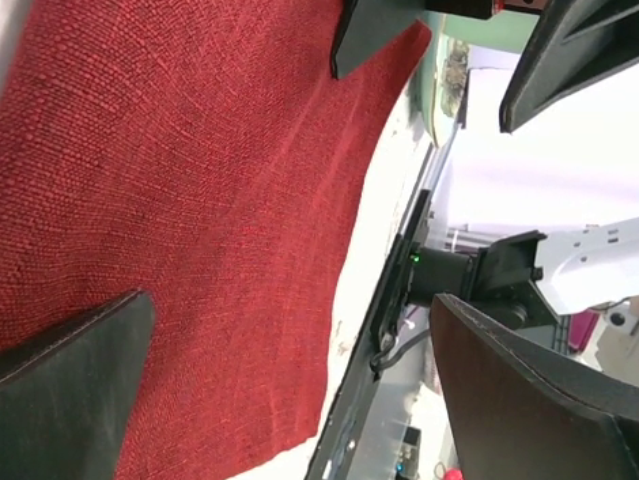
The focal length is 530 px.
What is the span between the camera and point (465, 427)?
0.116m

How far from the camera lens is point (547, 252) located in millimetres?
486

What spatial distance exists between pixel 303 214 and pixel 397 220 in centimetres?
25.2

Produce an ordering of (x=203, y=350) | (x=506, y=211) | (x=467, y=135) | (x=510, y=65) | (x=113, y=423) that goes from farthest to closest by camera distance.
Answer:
1. (x=506, y=211)
2. (x=467, y=135)
3. (x=510, y=65)
4. (x=203, y=350)
5. (x=113, y=423)

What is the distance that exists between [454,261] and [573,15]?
0.366m

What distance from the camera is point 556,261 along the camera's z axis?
471 millimetres

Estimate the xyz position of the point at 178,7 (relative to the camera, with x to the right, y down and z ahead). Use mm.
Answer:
(-35, -58, 130)

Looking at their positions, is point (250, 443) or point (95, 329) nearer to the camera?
point (95, 329)

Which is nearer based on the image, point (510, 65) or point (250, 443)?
point (250, 443)

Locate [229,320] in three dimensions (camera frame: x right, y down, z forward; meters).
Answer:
(-0.035, 0.031, 0.207)

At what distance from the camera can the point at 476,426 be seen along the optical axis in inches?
4.27

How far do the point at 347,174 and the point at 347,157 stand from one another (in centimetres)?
1.2

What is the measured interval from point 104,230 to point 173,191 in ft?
0.094

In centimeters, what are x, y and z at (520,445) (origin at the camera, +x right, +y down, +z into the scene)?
(3.2, 3.3, 8.7)

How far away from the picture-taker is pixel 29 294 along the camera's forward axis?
0.109 m

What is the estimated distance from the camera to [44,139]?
4.02 inches

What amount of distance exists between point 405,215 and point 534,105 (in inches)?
13.43

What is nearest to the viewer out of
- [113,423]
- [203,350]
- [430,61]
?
[113,423]

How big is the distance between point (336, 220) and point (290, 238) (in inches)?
2.50

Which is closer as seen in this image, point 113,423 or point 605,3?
point 113,423

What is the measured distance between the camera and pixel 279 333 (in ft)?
0.864

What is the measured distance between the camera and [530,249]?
502mm

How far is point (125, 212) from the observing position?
13.4cm
